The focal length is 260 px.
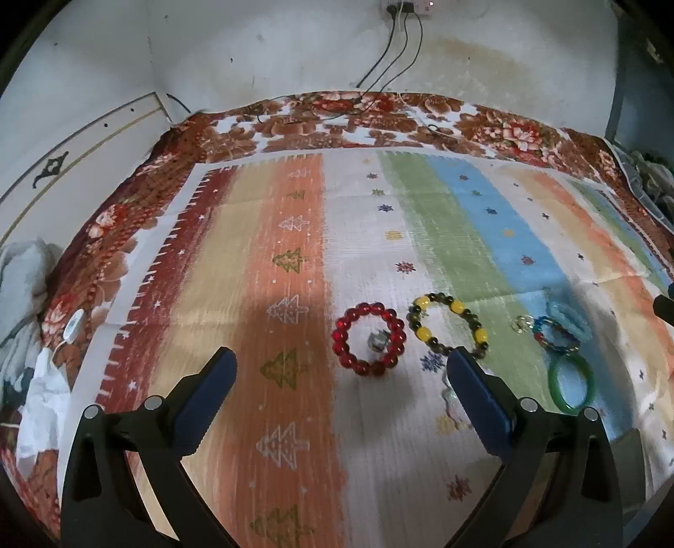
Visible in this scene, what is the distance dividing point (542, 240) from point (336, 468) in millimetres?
429

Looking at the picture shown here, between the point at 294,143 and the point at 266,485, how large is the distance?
65.8 centimetres

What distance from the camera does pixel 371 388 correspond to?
201 millimetres

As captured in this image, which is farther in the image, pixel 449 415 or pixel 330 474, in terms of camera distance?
pixel 449 415

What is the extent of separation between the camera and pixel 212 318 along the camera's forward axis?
24.9 cm

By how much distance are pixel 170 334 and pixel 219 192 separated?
302mm

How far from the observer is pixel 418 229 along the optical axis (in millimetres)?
342

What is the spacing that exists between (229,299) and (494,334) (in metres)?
0.287

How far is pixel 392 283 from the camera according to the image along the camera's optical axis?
0.279m

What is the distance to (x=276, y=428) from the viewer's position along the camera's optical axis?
175mm

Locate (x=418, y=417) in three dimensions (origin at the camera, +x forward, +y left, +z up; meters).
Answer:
(0.181, -0.062, -0.112)

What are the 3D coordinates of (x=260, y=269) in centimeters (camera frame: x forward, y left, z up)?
(29.7, 9.6, 1.0)

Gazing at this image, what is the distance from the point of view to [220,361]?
9.2cm

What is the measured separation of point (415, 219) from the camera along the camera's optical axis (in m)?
0.357

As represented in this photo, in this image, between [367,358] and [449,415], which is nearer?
[449,415]

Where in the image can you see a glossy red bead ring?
(368, 338)

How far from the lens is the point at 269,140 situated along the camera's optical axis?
59.6 centimetres

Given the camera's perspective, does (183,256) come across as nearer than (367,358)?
No
